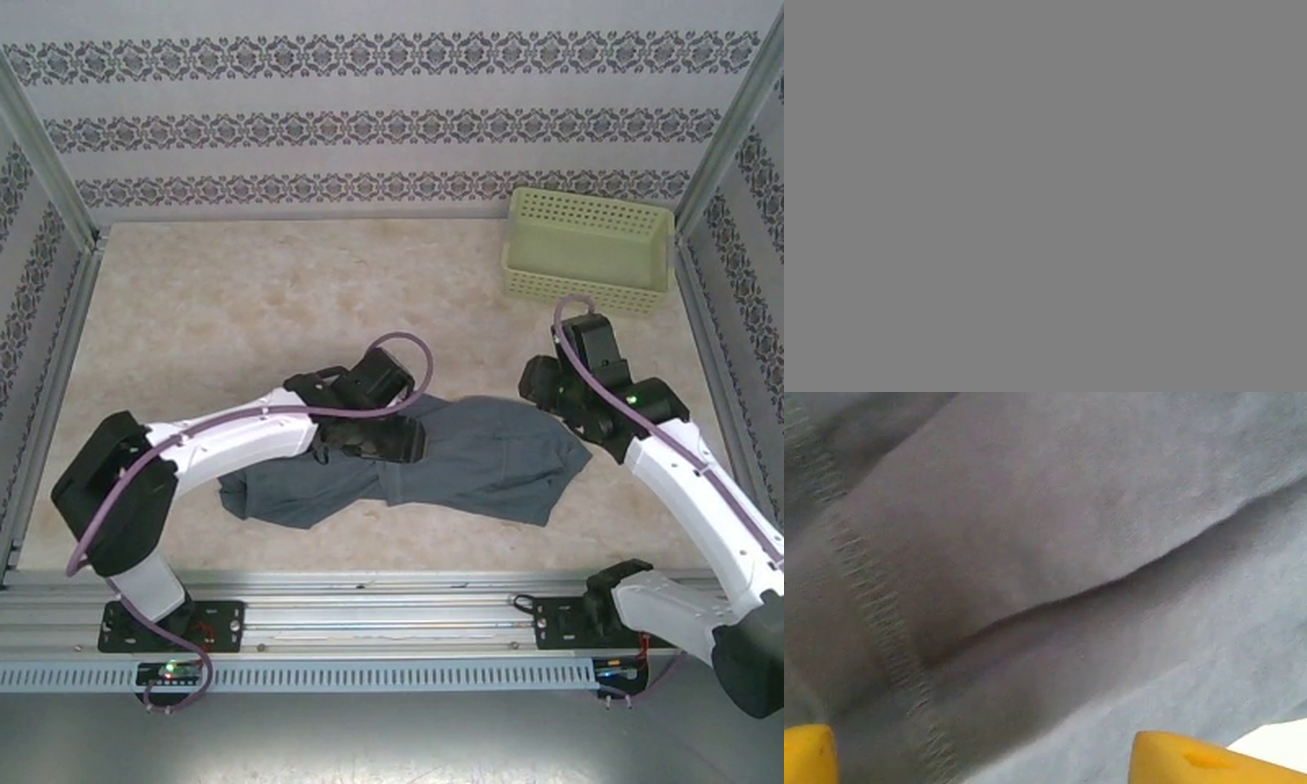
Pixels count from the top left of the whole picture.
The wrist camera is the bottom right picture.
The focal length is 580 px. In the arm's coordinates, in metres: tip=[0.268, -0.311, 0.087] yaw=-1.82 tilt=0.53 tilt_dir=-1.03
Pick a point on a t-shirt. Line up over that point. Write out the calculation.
T-shirt: pixel (1106, 484)
Where the gripper would land: (950, 721)
Offset right in the picture ≈ 0.032 m
Offset up in the picture ≈ 0.045 m
Picture right, in the arm's axes = (cos(yaw), sin(yaw)) = (cos(-1.82), sin(-1.82)) = (-0.247, -0.969)
Picture up, in the arm's axes = (-sin(yaw), cos(yaw)) = (0.969, -0.247)
Move = offset right × picture right + offset up × picture up = 0.032 × (-0.247, -0.969) + 0.045 × (0.969, -0.247) = (0.036, -0.042) m
Target = tip + move = (0.268, -0.311) + (0.036, -0.042) = (0.304, -0.353) m
Distance to move = √(0.036² + (-0.042)²) = 0.055 m
Lined up before the move (within 0.02 m)? 0.055 ≥ 0.02, so no
